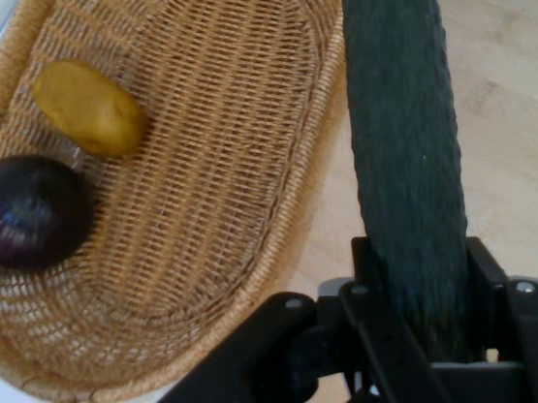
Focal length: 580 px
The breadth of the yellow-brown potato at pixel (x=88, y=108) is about 4.9 cm.
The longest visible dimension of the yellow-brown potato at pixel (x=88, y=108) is 8.8 cm.
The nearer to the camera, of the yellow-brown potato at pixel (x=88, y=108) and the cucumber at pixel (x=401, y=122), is the cucumber.
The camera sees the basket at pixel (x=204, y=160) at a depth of 42.4 cm.
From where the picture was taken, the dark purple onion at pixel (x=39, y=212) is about 38.4 cm away.
